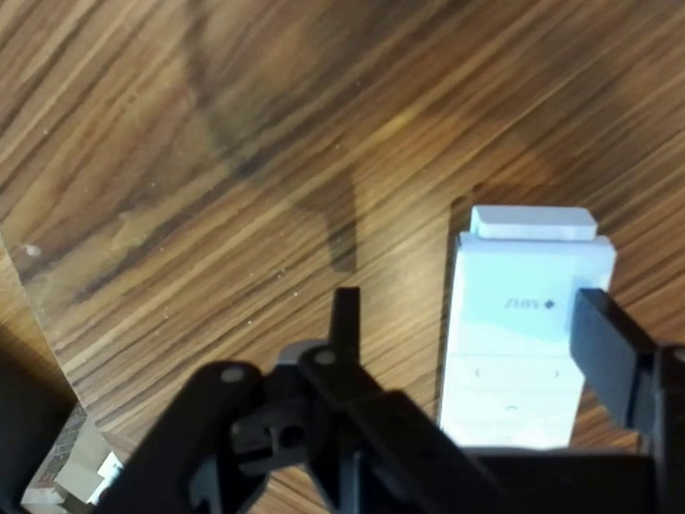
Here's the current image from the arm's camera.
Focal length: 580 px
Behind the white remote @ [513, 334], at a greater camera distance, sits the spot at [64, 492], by 39 inches.
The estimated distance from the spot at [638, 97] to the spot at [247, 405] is 5 inches.
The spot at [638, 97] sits 6 inches from the camera.
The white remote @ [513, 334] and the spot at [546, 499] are 4 inches apart.
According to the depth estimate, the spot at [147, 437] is 4 inches from the camera.
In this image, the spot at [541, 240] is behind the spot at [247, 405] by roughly 2 inches.
